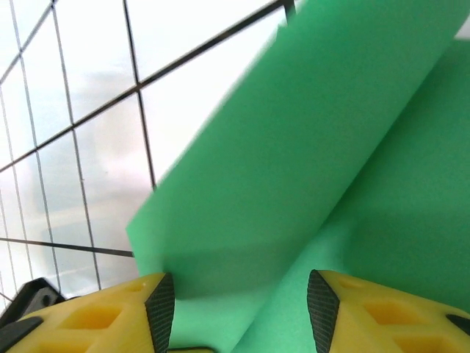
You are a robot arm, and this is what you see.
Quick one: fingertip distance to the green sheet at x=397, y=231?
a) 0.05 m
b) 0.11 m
a
